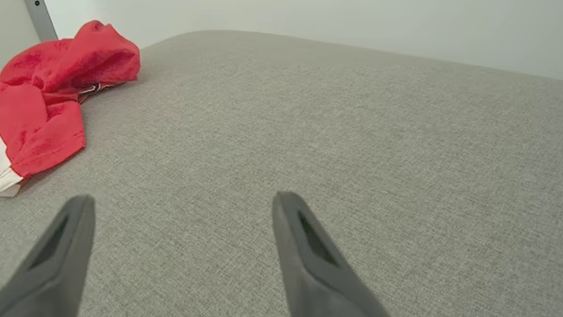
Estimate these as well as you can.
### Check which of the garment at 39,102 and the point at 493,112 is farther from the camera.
The garment at 39,102.

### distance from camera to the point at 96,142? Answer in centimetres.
36 centimetres.

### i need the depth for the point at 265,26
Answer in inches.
30 inches.

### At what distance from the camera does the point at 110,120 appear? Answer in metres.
0.39 metres.

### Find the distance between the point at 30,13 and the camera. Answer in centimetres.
96 centimetres.

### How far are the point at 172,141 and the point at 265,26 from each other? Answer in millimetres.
484 millimetres.

